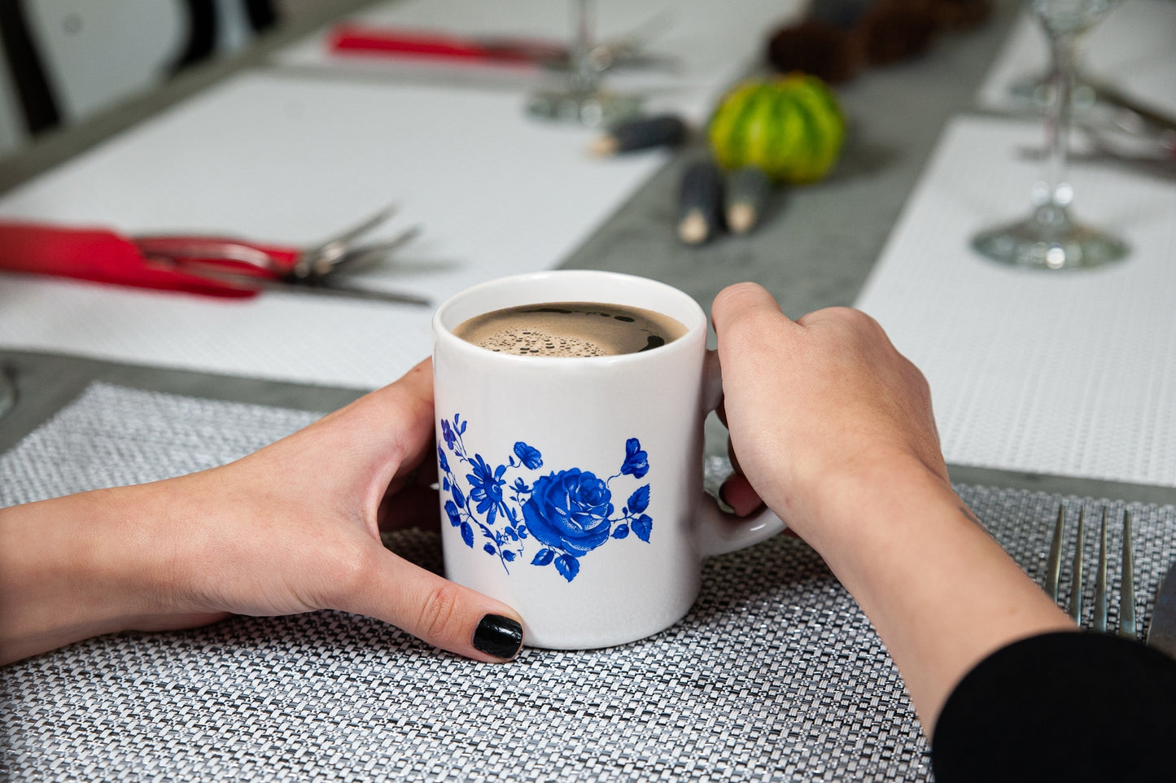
Which is more close to camera, the green striped gourd or the silver fork at column 1099, row 575? Between the green striped gourd and the silver fork at column 1099, row 575, the one closer to the camera is the silver fork.
What would you say the width of the silver fork at column 1099, row 575 is? Measured across, the silver fork at column 1099, row 575 comes to 1.1 inches.
How wide does the hand have to open to take the green striped gourd? In reality, the green striped gourd is 3.0 inches wide.
